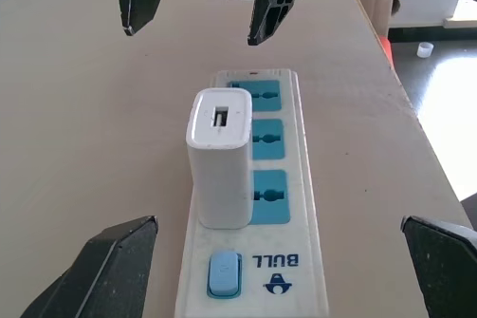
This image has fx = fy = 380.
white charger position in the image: column 220, row 167
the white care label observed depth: not found
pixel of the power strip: column 253, row 285
